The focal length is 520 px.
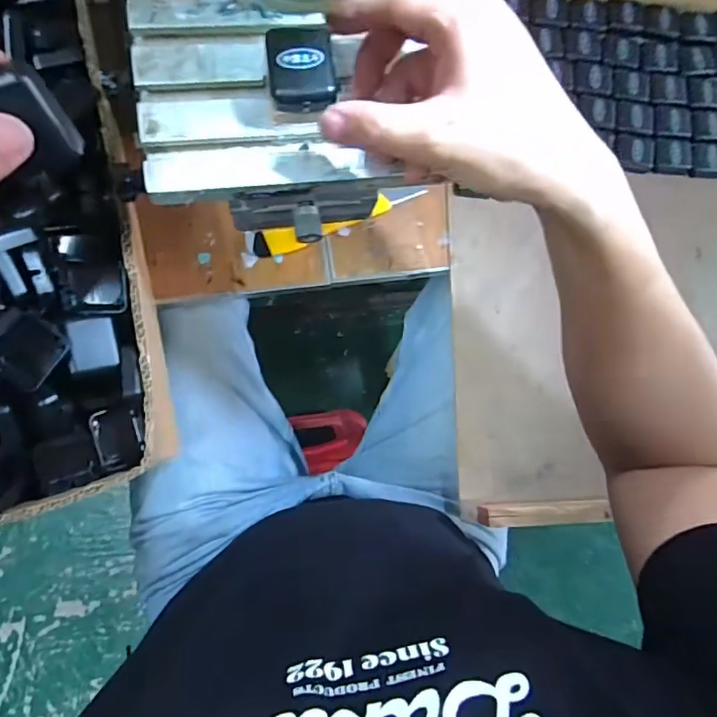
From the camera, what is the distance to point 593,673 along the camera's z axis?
25.0 centimetres

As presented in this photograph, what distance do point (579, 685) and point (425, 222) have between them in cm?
43.3

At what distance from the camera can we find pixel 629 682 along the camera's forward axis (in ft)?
0.79

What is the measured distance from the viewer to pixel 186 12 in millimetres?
307

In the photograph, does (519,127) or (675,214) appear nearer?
(519,127)

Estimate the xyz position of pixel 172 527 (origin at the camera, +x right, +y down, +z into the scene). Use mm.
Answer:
(-187, 170, 519)

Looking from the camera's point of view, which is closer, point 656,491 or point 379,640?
point 379,640

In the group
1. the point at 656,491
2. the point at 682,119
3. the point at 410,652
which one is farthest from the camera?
the point at 682,119

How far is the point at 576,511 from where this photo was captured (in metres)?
0.50

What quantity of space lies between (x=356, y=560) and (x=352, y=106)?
0.29 m

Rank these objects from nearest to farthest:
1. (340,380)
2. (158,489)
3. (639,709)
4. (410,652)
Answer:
(639,709), (410,652), (158,489), (340,380)

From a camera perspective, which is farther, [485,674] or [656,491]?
[656,491]

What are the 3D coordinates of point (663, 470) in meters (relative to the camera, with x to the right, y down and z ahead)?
(0.208, 0.077, 0.352)

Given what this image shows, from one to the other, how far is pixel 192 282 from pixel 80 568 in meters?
0.89

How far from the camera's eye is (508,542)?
24.92 inches

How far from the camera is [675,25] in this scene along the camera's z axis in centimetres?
58.7

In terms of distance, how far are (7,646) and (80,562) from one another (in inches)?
8.03

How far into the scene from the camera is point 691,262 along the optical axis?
1.946 ft

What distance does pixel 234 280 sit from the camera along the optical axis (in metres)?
0.52

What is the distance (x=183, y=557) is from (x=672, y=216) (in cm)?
65.4

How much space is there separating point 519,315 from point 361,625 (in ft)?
1.19

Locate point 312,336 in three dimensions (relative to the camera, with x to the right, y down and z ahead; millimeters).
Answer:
(-108, -50, 1200)

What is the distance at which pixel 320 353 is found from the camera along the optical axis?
1.20m
